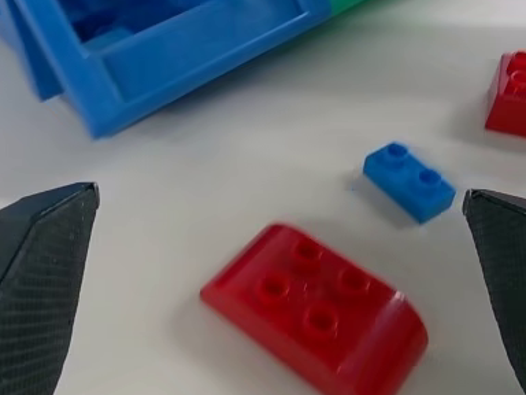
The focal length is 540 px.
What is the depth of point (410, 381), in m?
0.152
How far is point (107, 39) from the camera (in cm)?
24.4
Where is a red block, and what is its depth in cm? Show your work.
Pixel: (351, 333)
Endpoints: (244, 251), (405, 377)
Apparent span = √((405 − 244)² + (377 − 251)²) = 204 px
True span ≈ 6.0 cm
Distance = focal length × true span ÷ apparent span = 540 × 6.0 ÷ 204 = 15.9 cm
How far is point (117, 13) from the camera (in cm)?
28.5
